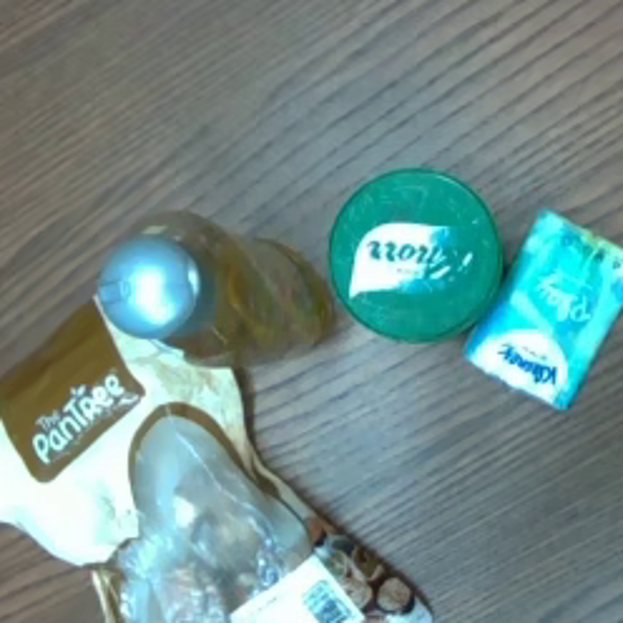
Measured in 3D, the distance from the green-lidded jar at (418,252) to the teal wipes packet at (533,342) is 8 cm.
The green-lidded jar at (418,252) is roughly 6 cm across.
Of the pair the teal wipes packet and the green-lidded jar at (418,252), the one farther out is the teal wipes packet.
